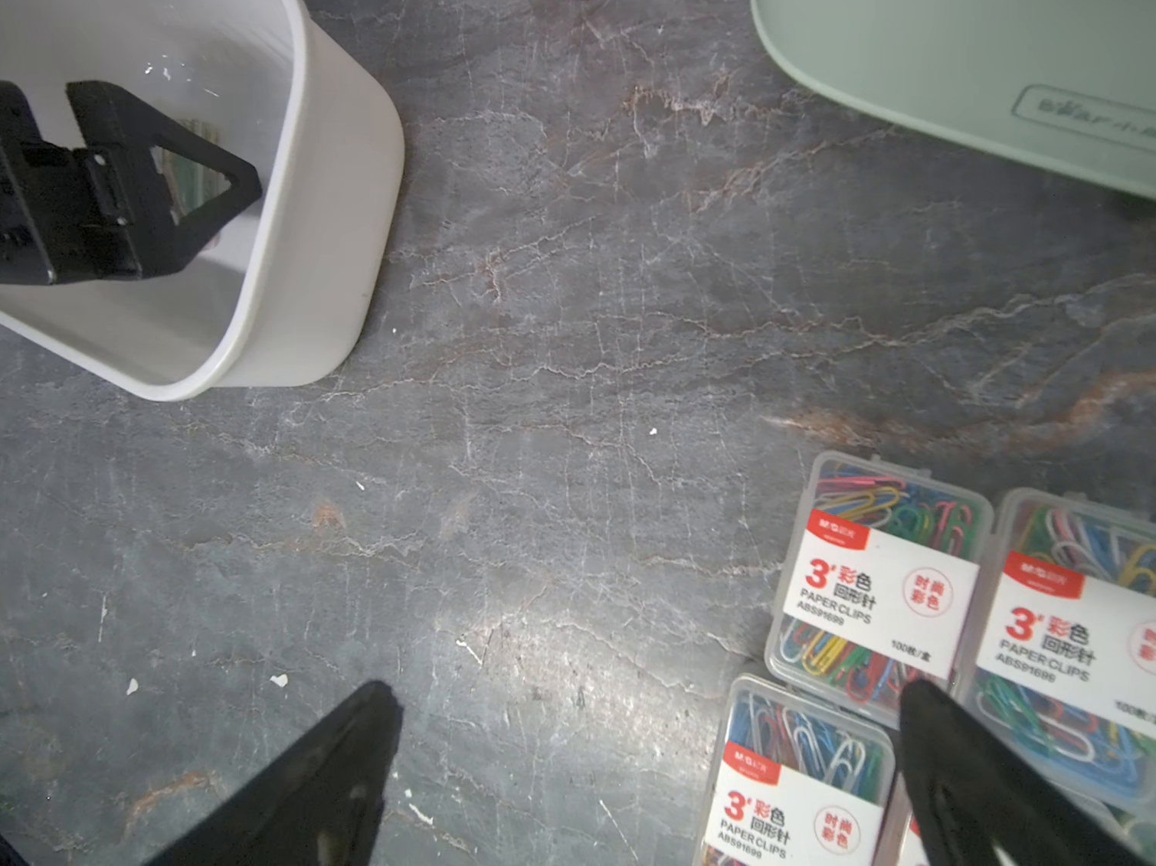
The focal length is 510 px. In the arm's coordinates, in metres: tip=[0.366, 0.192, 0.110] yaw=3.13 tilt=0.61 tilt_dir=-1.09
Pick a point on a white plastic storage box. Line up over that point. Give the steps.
White plastic storage box: pixel (186, 25)
Where the gripper would land: (737, 568)
Error right in the picture ≈ -0.276 m
Error up in the picture ≈ 0.241 m
Picture right, in the arm's axes = (cos(yaw), sin(yaw)) = (cos(3.13), sin(3.13)) = (-1.000, 0.012)
Picture up, in the arm's axes = (-sin(yaw), cos(yaw)) = (-0.012, -1.000)
Move = error right * picture right + error up * picture up = -0.276 * (-1.000, 0.012) + 0.241 * (-0.012, -1.000) = (0.273, -0.244) m
New position = tip + move = (0.366, 0.192) + (0.273, -0.244) = (0.639, -0.052) m
Distance to move = sqrt(0.273^2 + (-0.244)^2) = 0.366 m
Lined up already (within 0.02 m)? 0.366 >= 0.02, so no
